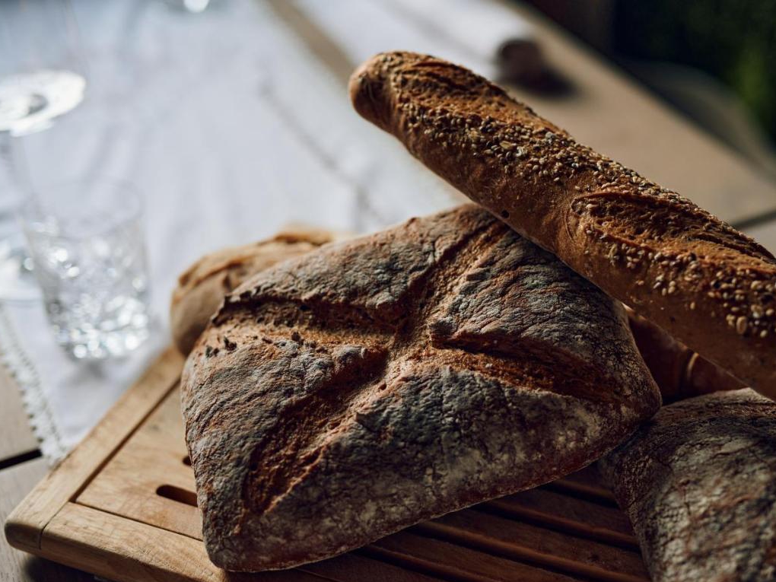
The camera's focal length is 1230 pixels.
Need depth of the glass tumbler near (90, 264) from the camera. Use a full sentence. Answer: The range from the camera to the glass tumbler near (90, 264) is 683 mm.
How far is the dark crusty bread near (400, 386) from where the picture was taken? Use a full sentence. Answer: The scene depth at the dark crusty bread near (400, 386) is 537 mm.
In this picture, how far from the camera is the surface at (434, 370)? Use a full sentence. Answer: Relative to the camera, the surface at (434, 370) sits at a depth of 539 mm.
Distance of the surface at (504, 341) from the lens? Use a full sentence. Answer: Relative to the camera, the surface at (504, 341) sits at a depth of 552 mm.
